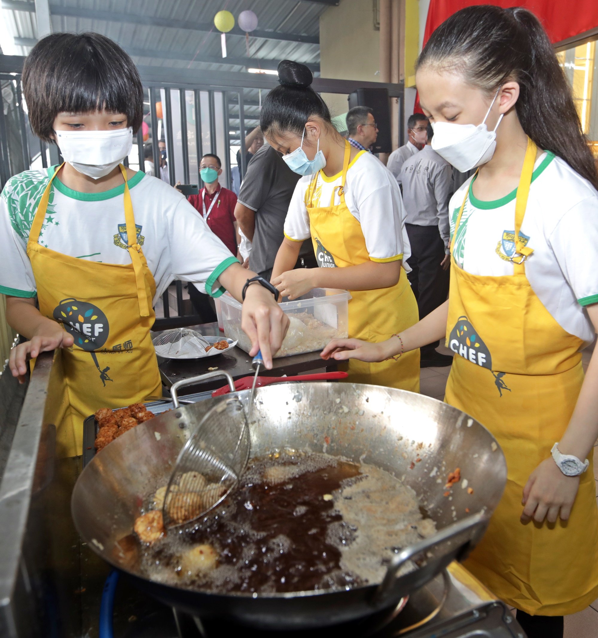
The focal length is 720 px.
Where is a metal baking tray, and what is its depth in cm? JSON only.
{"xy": [150, 406], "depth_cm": 129.9}
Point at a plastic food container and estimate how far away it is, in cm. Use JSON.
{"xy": [303, 318], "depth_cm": 188.0}
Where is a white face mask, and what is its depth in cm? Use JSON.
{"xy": [465, 142], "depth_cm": 117.1}
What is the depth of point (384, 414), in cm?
109.2
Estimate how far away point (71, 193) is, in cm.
133.5
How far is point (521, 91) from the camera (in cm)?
115.0
